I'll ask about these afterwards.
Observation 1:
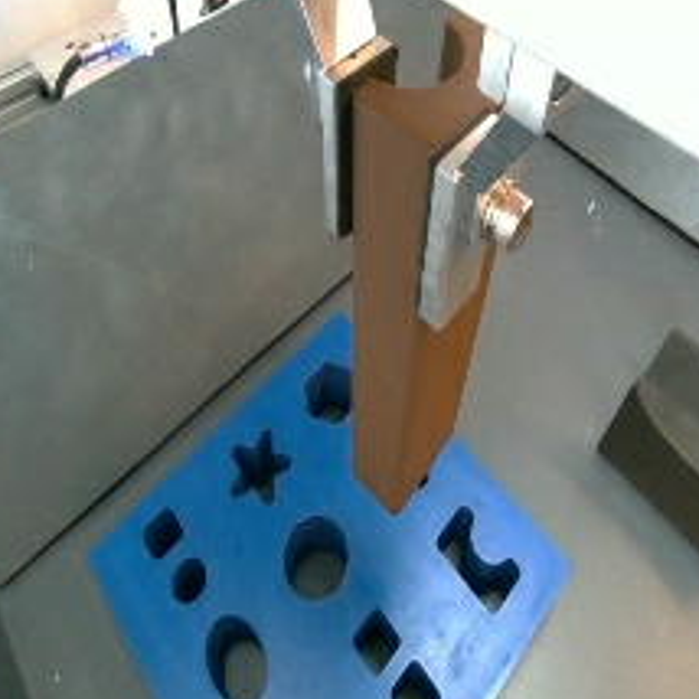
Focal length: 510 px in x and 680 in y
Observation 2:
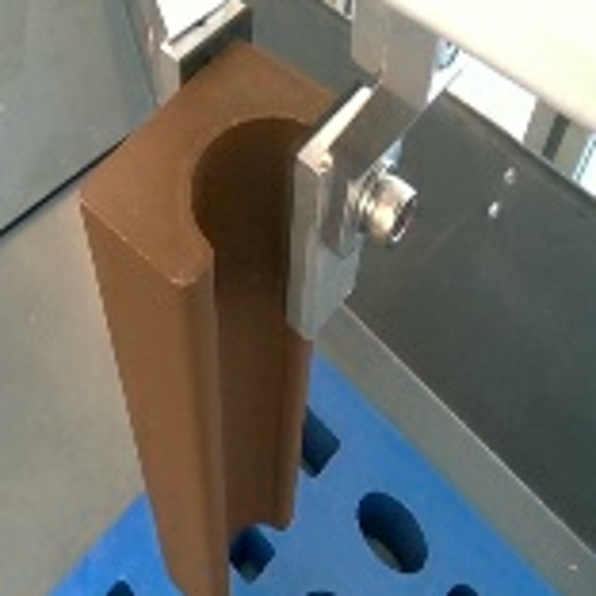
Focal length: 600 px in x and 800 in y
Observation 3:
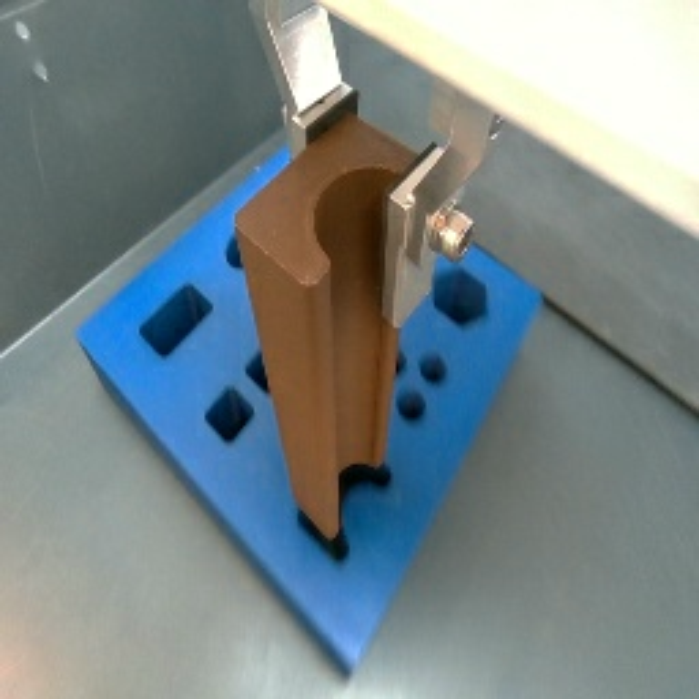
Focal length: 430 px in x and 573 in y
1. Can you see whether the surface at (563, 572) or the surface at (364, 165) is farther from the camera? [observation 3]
the surface at (563, 572)
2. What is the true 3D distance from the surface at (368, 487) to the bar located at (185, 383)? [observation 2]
27.3 cm
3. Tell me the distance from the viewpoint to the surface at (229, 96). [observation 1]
43.0 cm
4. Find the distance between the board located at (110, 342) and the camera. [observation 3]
27.0 cm
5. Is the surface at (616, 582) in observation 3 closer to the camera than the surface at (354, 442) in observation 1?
no
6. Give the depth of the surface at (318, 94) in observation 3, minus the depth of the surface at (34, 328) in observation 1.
-24.1 cm
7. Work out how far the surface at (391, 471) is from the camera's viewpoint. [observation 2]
37.7 cm
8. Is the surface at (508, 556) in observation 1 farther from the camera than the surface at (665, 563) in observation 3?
yes
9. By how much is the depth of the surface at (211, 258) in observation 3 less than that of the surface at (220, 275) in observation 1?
13.7 cm
